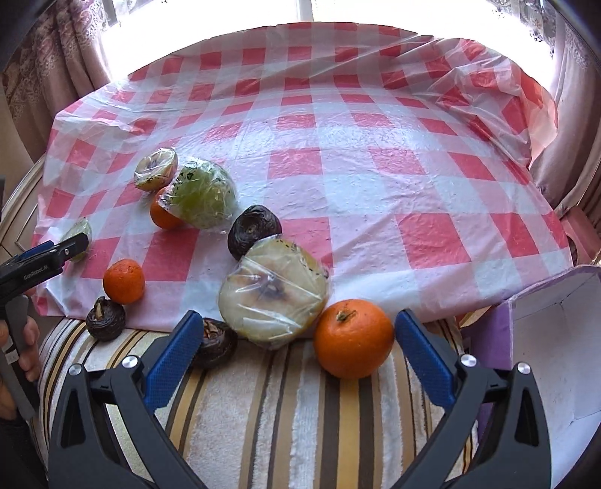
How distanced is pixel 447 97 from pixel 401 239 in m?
0.40

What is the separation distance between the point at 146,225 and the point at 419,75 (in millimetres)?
567

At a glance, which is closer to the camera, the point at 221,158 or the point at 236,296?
the point at 236,296

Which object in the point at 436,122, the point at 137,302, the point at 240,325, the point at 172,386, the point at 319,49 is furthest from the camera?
the point at 319,49

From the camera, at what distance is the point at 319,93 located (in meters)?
0.39

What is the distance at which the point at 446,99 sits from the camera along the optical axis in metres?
0.32

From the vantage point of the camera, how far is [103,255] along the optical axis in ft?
0.64

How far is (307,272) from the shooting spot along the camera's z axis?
12.3cm

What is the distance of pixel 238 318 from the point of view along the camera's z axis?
4.52 inches

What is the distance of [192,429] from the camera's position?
0.08m

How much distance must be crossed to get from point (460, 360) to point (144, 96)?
0.70m

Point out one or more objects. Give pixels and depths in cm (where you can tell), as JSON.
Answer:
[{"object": "wrapped yellow half fruit", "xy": [274, 298], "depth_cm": 11.6}, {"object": "orange", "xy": [353, 337], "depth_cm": 10.2}, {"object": "striped towel", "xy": [282, 413], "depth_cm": 9.4}, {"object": "purple-edged white box", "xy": [552, 357]}]

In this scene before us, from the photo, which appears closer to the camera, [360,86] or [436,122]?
[436,122]

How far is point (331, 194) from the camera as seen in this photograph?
0.668ft

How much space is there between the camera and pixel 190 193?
160mm

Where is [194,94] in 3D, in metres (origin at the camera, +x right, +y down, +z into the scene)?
(-0.251, -0.362, 0.419)

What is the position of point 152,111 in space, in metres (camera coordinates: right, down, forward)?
(-0.343, -0.316, 0.389)

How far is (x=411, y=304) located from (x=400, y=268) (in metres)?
0.03
